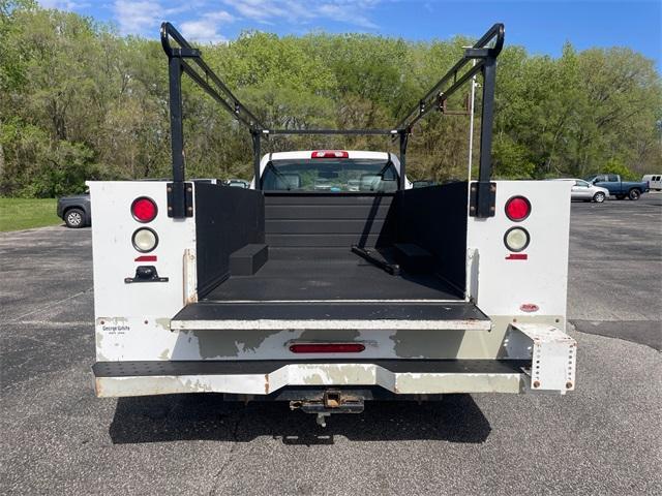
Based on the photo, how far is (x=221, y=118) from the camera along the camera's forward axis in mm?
29156

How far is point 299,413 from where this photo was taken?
360 centimetres

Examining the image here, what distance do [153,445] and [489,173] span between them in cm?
263

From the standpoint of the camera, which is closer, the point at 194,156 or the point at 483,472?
the point at 483,472

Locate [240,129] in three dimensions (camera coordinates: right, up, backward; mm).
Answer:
(-5116, 6695, -28156)

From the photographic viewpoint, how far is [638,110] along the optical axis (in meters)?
50.8

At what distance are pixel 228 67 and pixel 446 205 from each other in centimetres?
3415

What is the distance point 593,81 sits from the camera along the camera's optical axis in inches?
2029

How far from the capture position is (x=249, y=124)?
19.3 ft

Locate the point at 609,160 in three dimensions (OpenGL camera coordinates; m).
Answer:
(28.58, 8.96, -51.06)

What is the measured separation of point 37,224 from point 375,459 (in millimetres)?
20348

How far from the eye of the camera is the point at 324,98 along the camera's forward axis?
32219 millimetres

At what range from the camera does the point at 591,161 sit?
48031 mm

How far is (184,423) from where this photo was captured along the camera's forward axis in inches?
136

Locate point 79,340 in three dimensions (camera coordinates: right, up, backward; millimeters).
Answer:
(-2718, -999, -5375)

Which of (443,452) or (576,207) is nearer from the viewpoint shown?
(443,452)

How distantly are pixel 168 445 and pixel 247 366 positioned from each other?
0.96m

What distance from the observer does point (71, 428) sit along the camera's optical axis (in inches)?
133

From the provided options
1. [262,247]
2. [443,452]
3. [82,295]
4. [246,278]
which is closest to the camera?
[443,452]

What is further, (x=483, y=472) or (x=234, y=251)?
(x=234, y=251)

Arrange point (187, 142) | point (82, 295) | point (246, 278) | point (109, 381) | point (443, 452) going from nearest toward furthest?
point (109, 381)
point (443, 452)
point (246, 278)
point (82, 295)
point (187, 142)

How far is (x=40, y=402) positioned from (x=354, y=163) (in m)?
4.08

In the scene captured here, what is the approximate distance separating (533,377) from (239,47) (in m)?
38.4
